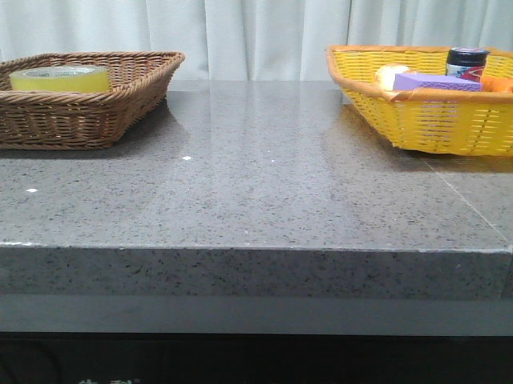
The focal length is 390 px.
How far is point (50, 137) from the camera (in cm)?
40.0
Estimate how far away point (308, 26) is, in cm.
80.2
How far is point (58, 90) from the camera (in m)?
0.45
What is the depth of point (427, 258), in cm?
25.0
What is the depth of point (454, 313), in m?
0.29
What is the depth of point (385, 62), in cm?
67.1
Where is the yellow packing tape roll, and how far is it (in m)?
(56, 78), 0.525 m
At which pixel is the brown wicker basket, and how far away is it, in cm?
(30, 120), 38.1 cm
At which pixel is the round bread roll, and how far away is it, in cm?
(385, 77), 58.6 cm
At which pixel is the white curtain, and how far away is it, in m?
(217, 40), 0.798 m
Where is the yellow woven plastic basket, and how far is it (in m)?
(454, 122), 0.342 m
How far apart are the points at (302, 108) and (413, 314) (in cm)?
63.8
